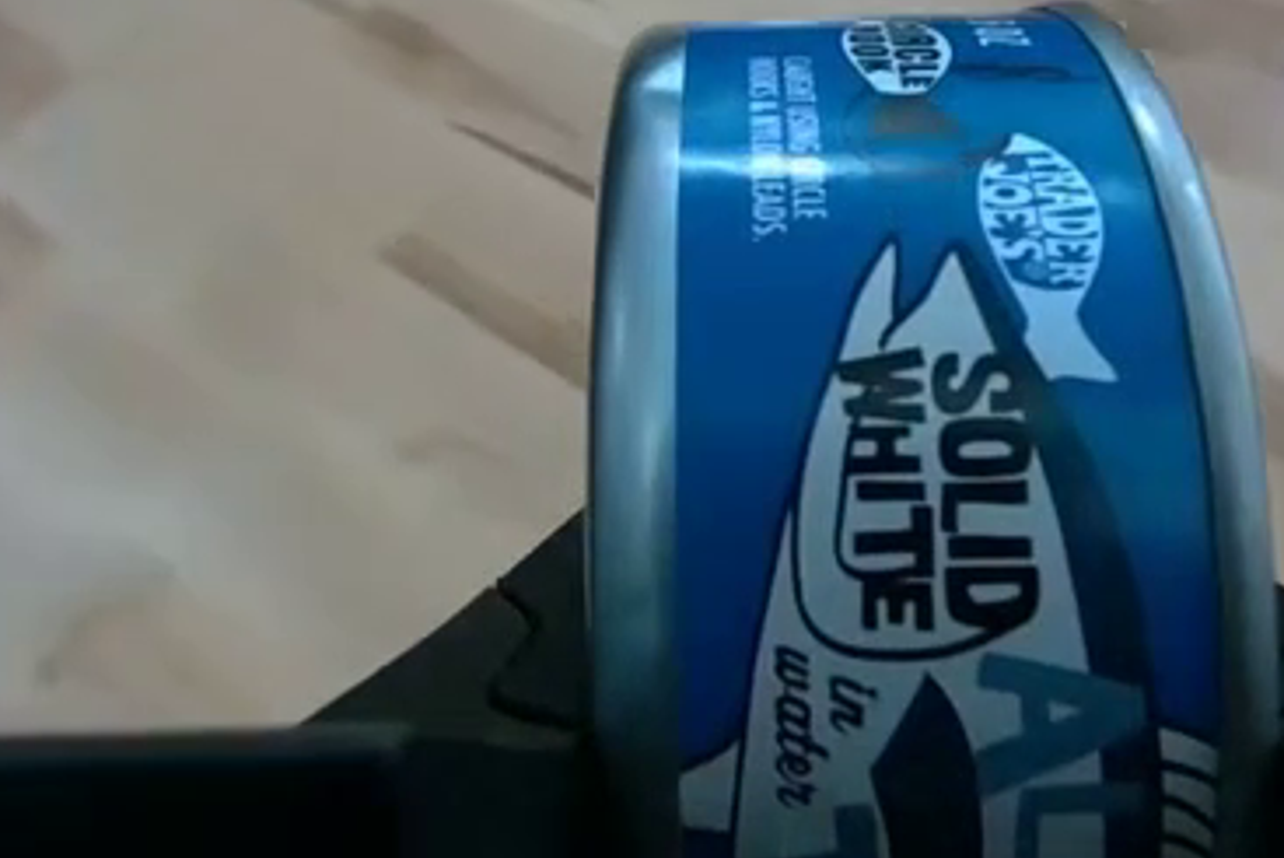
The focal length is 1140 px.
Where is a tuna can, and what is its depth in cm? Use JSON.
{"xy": [939, 583], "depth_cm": 5.5}
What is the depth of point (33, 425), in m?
0.284
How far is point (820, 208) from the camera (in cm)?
6.2
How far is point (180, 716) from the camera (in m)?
0.244
